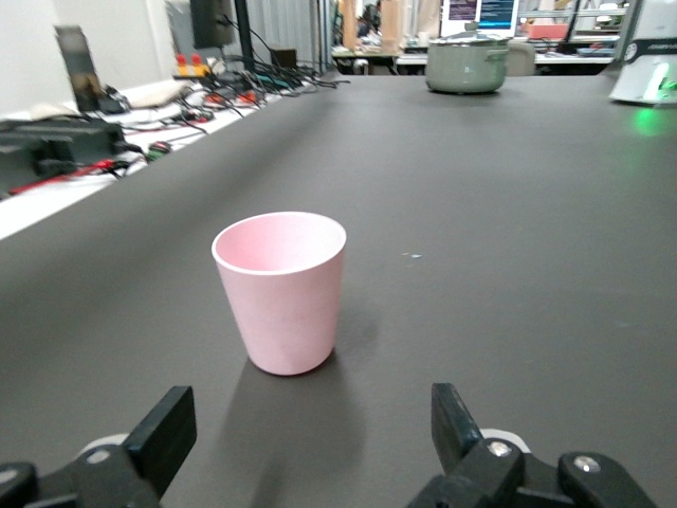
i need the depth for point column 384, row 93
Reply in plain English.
The camera sees point column 384, row 93 at a depth of 1292 mm.

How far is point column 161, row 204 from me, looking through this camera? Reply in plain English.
The camera sees point column 161, row 204 at a depth of 508 mm.

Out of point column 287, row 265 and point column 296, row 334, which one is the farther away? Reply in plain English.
Ranking point column 287, row 265 and point column 296, row 334 by depth, the farther comes out as point column 287, row 265.

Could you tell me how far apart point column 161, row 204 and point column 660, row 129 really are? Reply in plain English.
The distance of point column 161, row 204 from point column 660, row 129 is about 911 mm.

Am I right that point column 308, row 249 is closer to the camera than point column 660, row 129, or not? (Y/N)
Y.

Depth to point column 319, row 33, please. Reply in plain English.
The z-distance from the camera to point column 319, row 33 is 1728 mm.

